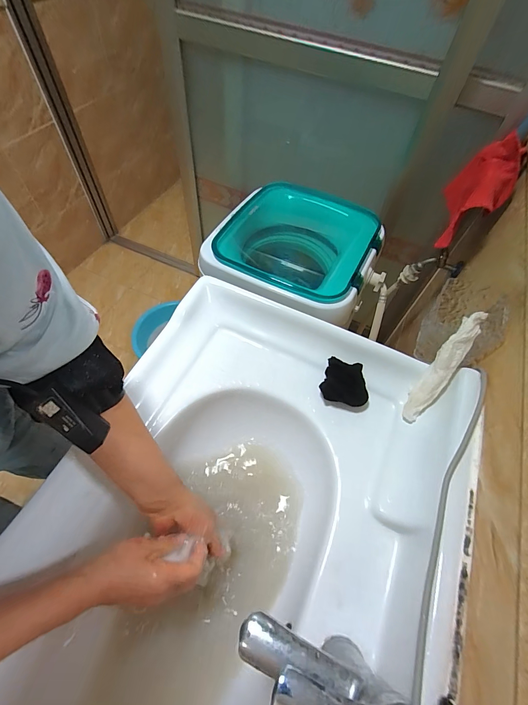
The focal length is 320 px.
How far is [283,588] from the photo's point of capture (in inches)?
17.26

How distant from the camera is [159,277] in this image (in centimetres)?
161.5

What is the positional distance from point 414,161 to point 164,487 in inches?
47.83

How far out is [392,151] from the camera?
1107 millimetres

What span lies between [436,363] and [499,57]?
786 mm

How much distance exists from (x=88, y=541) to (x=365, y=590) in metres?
0.347

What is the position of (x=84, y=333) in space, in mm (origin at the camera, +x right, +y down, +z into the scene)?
(-178, -18, 313)

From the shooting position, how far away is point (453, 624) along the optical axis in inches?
12.34

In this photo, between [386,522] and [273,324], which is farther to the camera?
[273,324]

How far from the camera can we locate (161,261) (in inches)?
65.43

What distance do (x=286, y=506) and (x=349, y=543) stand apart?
0.109 m

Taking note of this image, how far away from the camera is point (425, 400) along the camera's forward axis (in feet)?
1.563

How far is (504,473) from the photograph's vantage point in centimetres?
34.1

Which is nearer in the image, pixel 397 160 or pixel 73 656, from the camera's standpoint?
pixel 73 656

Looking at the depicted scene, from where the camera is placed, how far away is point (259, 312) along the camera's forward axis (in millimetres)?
561

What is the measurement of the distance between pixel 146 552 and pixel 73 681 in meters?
0.178

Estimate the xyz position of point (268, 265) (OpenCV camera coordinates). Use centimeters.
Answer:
(1.2, -21.7, 78.8)

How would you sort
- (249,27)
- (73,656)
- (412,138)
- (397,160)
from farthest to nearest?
(397,160)
(412,138)
(249,27)
(73,656)

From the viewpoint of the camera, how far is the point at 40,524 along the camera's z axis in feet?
1.221

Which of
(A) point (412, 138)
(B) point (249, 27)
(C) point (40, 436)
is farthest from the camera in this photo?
(A) point (412, 138)

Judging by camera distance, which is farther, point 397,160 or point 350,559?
point 397,160

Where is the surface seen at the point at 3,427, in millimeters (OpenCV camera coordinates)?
(-402, 116, 489)

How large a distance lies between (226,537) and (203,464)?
117 millimetres
